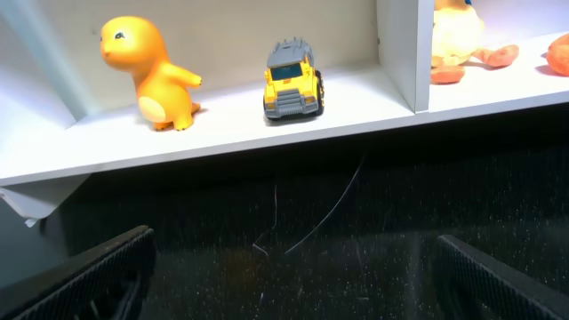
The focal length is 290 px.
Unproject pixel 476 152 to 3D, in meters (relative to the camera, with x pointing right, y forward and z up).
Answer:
(0.240, 0.346, 0.010)

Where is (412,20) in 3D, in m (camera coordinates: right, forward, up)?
(0.116, 0.246, 0.121)

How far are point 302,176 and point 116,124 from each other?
0.30m

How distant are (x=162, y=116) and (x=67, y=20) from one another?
0.26 metres

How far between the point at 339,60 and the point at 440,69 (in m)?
0.17

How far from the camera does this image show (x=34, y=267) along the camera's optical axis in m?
0.36

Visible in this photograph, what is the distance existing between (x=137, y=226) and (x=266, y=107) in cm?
23.4

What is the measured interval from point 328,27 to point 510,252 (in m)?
0.35

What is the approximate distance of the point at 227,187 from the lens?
403 mm

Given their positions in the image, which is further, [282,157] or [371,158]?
[282,157]

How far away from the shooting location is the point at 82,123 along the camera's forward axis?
506mm

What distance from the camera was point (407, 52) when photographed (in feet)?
0.90

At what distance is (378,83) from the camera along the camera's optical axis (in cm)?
35.8

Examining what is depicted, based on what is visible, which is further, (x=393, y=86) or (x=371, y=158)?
(x=371, y=158)

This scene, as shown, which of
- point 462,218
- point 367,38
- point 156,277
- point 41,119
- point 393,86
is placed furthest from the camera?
point 41,119

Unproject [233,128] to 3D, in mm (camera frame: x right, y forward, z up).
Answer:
(-53, 341, 38)

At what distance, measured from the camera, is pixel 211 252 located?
0.31m

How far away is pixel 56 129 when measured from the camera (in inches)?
18.88

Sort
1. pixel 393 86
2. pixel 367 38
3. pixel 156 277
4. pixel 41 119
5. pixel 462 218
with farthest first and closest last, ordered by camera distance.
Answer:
pixel 41 119, pixel 367 38, pixel 393 86, pixel 156 277, pixel 462 218

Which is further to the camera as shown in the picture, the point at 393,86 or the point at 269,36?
the point at 269,36

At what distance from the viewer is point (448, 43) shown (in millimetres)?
312

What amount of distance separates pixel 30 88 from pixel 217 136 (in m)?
0.34

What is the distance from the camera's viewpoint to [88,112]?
53.9 cm
